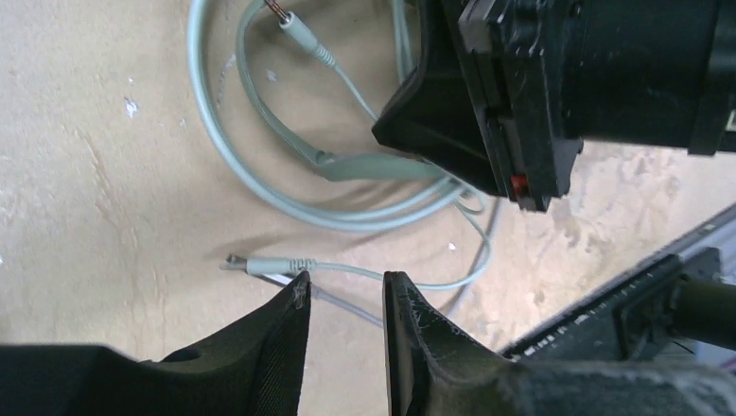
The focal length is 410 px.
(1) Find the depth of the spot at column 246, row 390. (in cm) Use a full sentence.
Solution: The distance from the camera to the spot at column 246, row 390 is 6.7 cm.
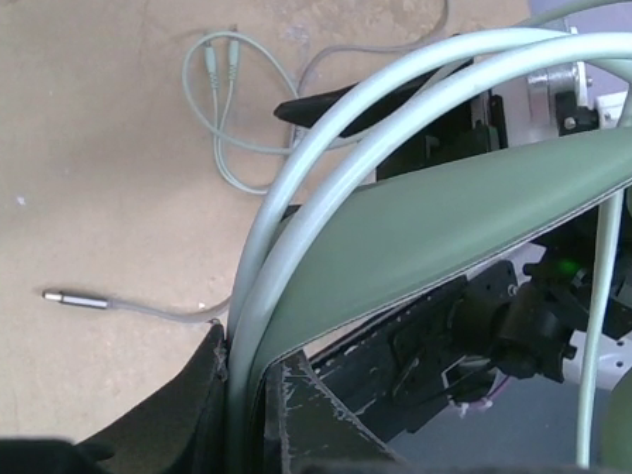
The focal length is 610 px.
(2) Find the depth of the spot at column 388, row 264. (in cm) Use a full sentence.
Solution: The distance from the camera to the spot at column 388, row 264 is 12.4 cm.
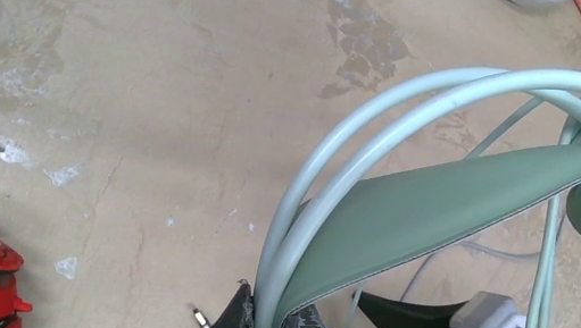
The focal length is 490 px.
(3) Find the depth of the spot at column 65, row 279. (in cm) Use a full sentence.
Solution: The distance from the camera to the spot at column 65, row 279 is 37.0 cm.
